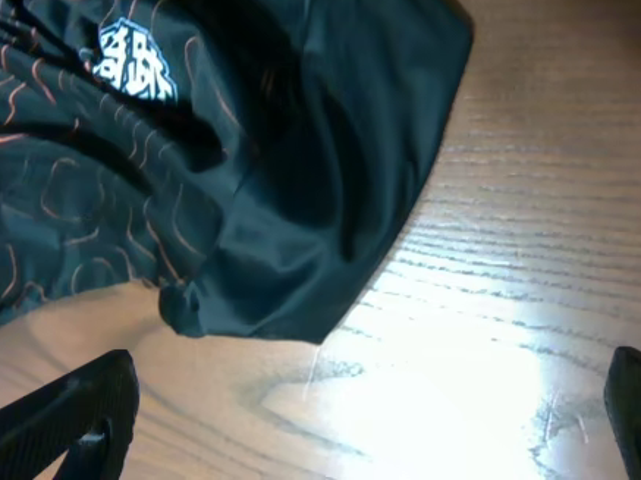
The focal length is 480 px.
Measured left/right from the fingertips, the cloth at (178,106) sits 0.083 m to the left.
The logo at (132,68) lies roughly 0.183 m from the fingertips.
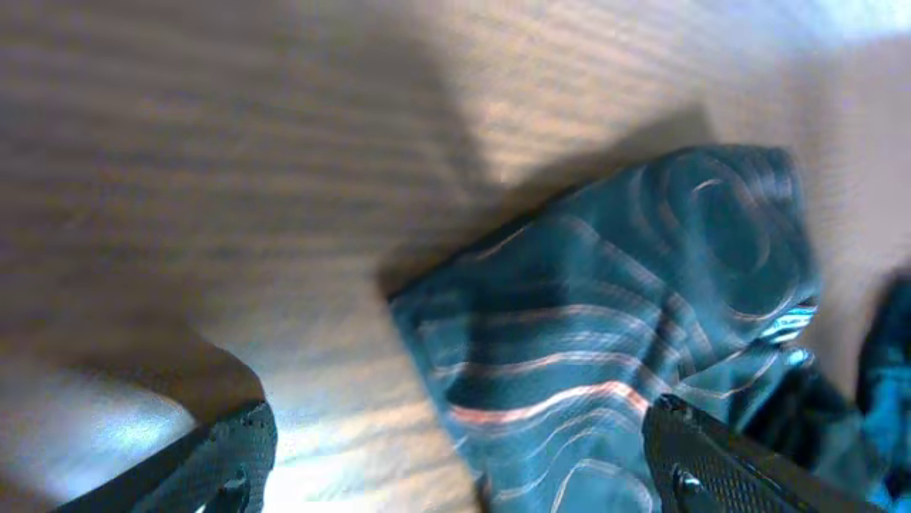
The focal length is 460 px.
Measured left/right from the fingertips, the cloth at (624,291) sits 0.048 m to the right.
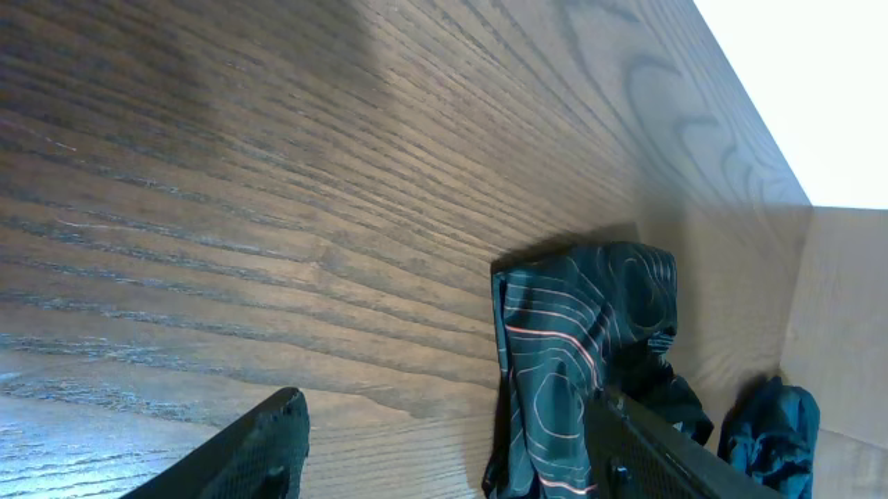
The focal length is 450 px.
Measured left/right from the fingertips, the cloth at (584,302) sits 0.085 m to the right.
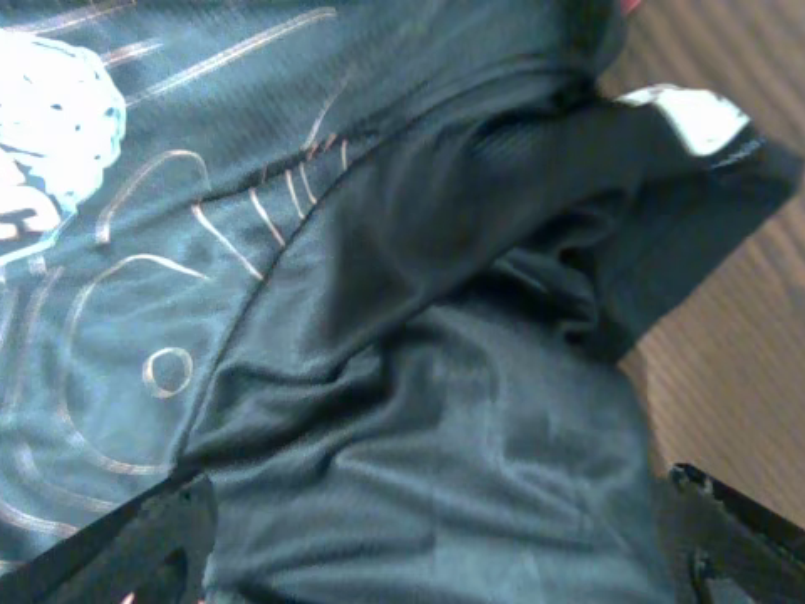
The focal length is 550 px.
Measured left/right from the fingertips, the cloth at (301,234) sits 0.035 m to the left.
